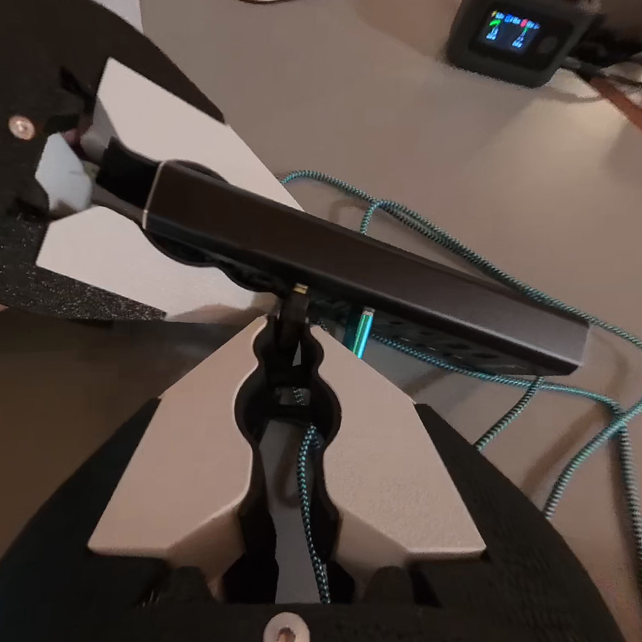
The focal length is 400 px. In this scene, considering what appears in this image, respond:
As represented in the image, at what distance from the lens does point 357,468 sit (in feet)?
0.25

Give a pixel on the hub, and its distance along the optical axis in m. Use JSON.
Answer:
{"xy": [381, 281], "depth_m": 0.146}

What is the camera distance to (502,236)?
0.25 metres

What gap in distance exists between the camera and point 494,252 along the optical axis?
0.794ft

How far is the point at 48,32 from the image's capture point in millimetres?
117

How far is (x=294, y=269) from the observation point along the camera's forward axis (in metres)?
0.14

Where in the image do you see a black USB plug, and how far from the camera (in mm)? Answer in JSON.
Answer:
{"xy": [291, 312], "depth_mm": 141}

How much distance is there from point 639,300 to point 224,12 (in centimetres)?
32.8

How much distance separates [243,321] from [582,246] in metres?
0.21

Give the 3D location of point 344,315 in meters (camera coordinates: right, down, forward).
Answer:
(0.008, -0.001, 0.165)

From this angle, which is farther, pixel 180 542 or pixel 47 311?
pixel 47 311

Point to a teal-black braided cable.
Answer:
(595, 448)

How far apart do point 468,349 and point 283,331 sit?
7.6 cm

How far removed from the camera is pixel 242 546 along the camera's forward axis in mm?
68

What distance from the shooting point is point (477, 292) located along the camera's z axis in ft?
0.50

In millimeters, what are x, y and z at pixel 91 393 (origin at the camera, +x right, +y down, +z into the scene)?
(-101, 32, 165)

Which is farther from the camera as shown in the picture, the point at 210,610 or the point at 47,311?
the point at 47,311

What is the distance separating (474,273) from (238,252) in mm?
149

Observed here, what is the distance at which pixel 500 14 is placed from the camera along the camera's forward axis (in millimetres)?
285
